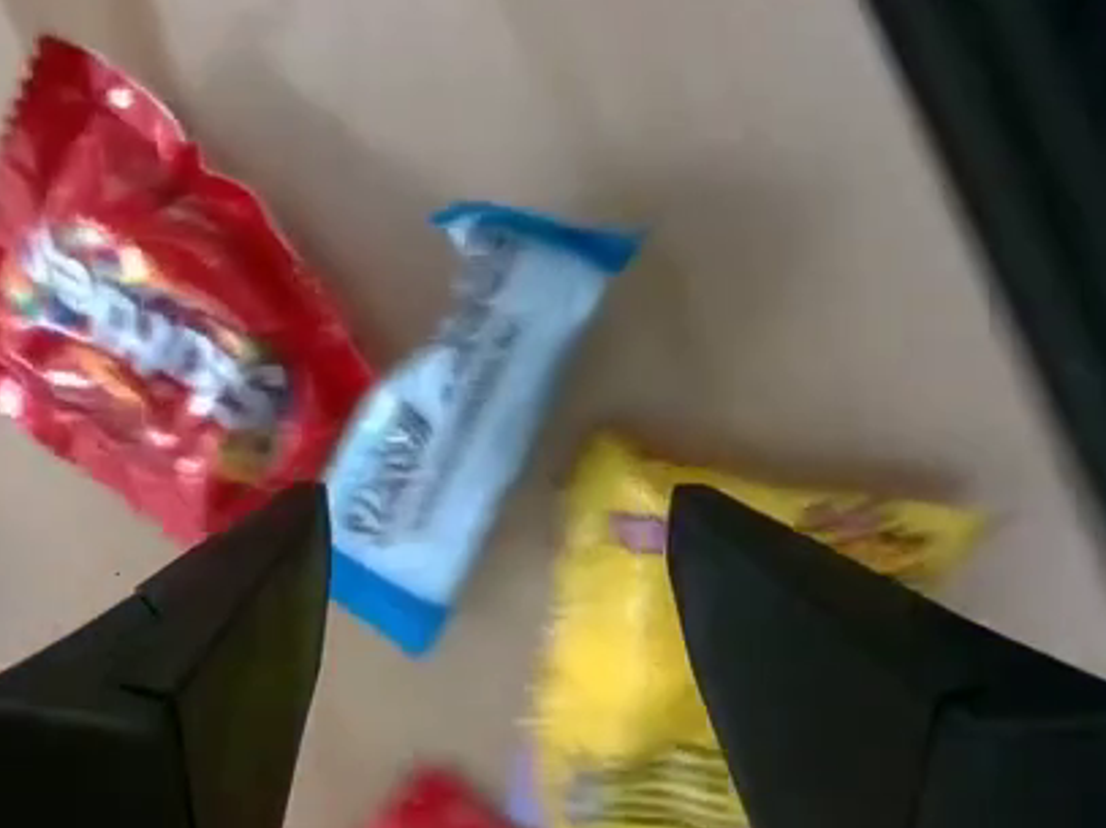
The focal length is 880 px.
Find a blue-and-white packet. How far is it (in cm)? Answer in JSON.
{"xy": [466, 411], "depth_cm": 13.7}
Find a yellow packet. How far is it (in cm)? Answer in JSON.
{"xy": [618, 650], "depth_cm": 15.1}
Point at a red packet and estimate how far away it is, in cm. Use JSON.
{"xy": [139, 370], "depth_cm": 16.1}
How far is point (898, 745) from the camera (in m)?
0.064
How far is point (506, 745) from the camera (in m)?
0.170
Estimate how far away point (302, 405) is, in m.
0.161
